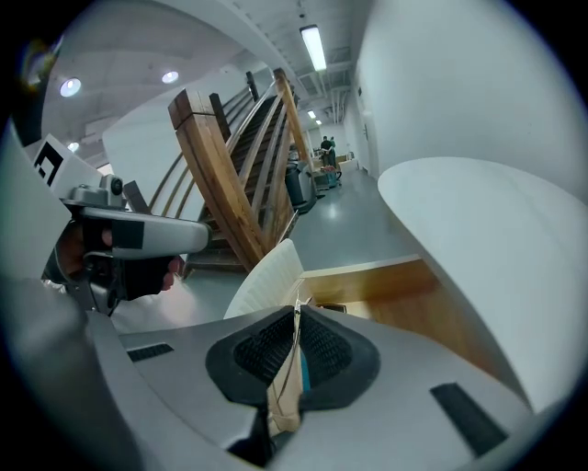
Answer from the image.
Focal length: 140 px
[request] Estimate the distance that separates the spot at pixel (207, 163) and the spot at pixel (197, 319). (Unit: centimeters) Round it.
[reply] 124
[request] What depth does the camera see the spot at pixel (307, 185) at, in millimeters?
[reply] 2054
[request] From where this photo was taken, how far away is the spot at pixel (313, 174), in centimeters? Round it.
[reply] 275
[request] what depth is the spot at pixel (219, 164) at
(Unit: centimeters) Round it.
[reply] 58
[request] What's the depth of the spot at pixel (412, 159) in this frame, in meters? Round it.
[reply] 0.98
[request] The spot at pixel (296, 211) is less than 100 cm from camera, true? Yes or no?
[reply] No
